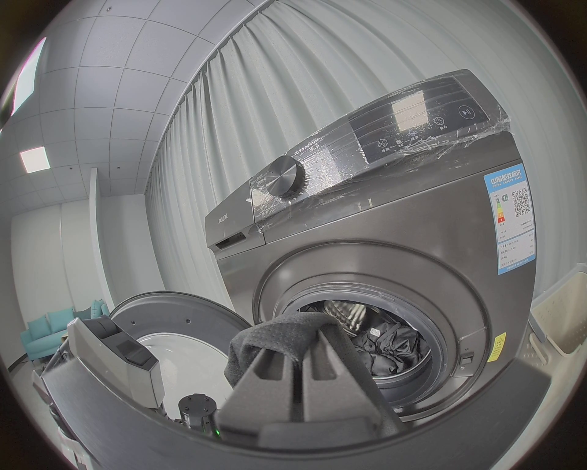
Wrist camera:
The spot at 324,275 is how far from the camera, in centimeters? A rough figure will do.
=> 24 centimeters
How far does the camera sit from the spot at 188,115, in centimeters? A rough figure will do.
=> 139 centimeters
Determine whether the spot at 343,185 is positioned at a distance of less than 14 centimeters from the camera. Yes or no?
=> No
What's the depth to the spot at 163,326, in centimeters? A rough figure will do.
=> 24 centimeters
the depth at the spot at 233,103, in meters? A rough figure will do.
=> 0.95 meters
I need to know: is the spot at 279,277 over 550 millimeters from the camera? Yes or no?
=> No
